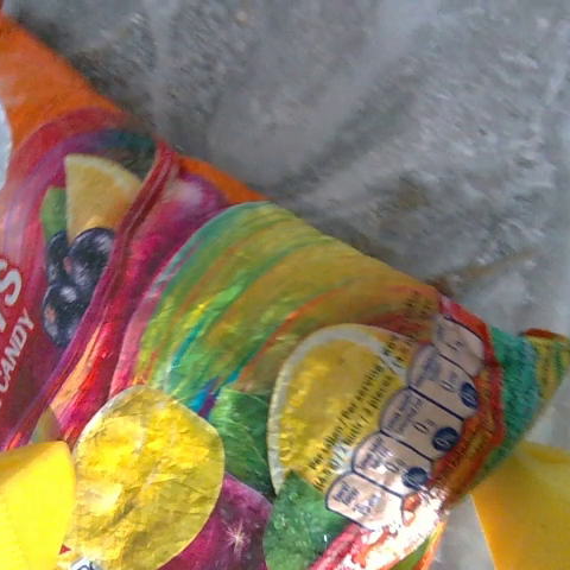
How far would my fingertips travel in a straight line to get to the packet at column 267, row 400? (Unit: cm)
2.3 cm
